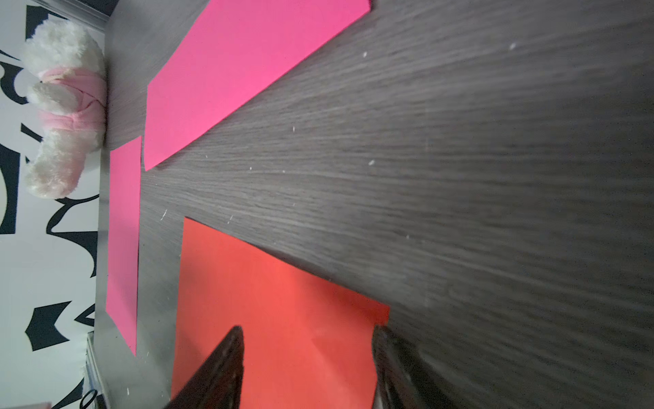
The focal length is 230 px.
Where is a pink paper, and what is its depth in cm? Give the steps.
Pixel: (123, 156)
Edge pixels: (121, 333), (125, 143)
Apparent span = sqrt((125 - 121)^2 + (333 - 143)^2) = 190 px
True span ≈ 29.5 cm
Depth = focal length * true span / apparent span = 230 * 29.5 / 190 = 35.7 cm
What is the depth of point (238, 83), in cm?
16.1
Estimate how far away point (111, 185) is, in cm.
44.5
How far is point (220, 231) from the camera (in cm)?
17.9
